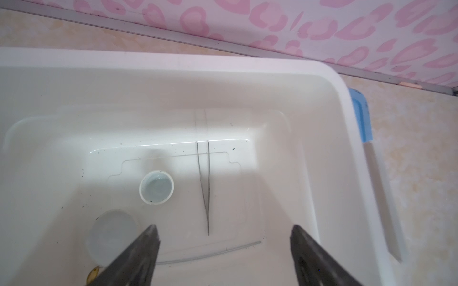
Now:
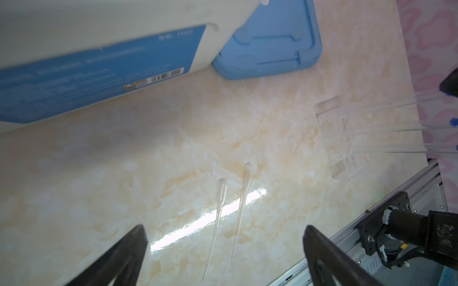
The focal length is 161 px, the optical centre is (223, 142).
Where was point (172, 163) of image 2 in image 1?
out of view
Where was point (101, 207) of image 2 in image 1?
out of view
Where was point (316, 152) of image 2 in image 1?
out of view
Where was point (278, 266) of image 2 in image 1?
out of view
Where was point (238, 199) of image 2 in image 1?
out of view
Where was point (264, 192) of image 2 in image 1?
out of view
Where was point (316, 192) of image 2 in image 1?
out of view
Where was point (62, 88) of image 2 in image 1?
out of view
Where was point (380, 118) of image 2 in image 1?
out of view
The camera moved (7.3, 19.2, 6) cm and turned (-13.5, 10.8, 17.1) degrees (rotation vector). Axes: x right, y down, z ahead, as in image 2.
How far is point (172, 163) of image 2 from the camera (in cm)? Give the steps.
Match in image 1: out of view, so can't triangulate
Depth by eye ~ 23.1 cm
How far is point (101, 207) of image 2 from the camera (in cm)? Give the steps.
Match in image 1: out of view, so can't triangulate
Depth by eye ~ 20.0 cm
